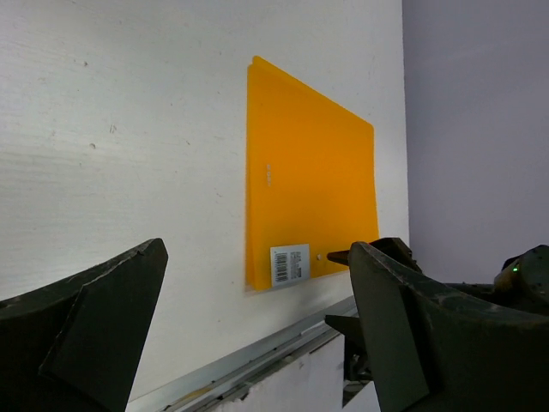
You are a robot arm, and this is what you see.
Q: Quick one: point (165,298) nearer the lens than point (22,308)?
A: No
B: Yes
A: A
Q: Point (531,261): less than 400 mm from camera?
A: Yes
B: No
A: A
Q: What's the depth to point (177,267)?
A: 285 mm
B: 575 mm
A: A
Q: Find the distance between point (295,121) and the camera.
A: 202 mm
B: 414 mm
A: B
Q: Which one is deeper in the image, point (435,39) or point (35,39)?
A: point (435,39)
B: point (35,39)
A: A
